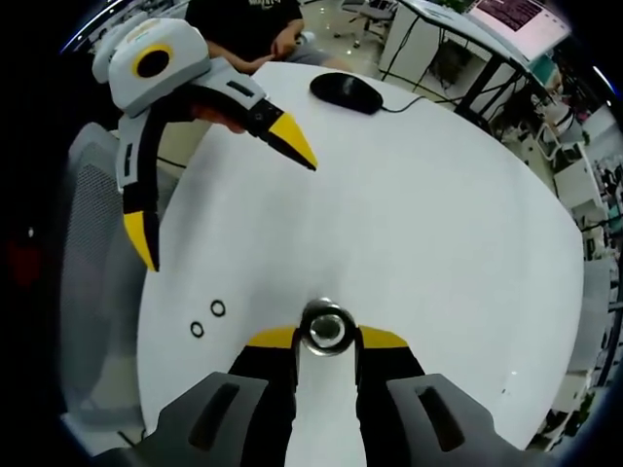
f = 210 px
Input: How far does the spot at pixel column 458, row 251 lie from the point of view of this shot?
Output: 216 mm
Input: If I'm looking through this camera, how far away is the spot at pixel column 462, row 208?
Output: 230 mm
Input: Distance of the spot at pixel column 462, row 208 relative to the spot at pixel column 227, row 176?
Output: 308 mm
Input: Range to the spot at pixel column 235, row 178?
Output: 223 mm
